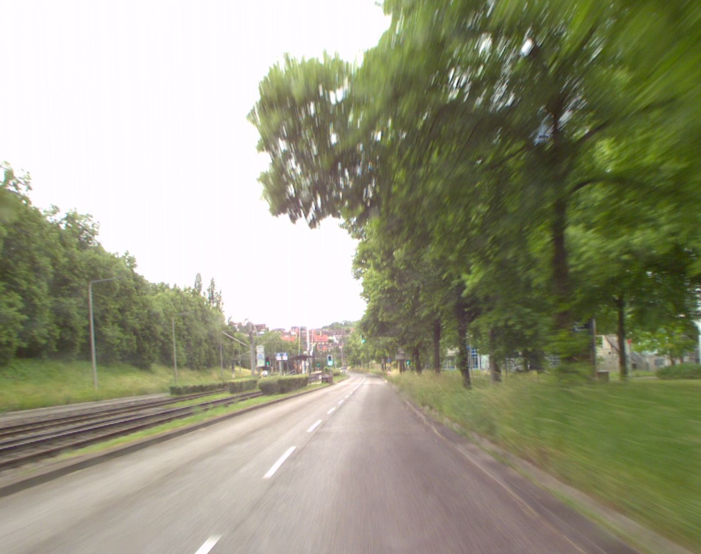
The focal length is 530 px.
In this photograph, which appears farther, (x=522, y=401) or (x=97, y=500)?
(x=522, y=401)

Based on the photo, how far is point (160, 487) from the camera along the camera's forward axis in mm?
7067

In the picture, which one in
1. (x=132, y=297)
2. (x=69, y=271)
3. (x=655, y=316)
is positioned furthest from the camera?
(x=132, y=297)

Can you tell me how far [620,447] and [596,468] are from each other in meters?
0.68

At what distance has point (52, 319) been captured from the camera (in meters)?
51.5

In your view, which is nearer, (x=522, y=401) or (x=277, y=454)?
(x=522, y=401)

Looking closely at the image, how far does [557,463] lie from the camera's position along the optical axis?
20.0ft

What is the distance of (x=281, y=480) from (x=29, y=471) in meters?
4.48

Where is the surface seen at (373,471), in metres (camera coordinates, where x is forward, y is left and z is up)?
(7.91, -0.36, -2.97)

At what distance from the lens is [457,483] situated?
23.2ft

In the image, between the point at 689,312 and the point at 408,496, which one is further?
the point at 689,312

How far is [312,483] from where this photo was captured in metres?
7.12

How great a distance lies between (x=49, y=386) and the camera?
41251mm

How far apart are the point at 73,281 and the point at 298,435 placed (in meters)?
47.4

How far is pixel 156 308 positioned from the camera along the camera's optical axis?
250ft

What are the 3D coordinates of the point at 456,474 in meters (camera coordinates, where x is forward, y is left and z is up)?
(7.61, -1.59, -2.90)

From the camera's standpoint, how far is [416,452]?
9.84 meters

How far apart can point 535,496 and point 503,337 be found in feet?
37.2

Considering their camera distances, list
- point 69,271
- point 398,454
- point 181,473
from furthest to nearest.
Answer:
point 69,271, point 398,454, point 181,473

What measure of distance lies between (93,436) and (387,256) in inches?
427

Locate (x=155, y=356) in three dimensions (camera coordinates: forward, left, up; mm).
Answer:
(75307, 27806, -11399)

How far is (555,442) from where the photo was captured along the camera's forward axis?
6309 mm

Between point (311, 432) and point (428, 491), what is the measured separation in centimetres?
710
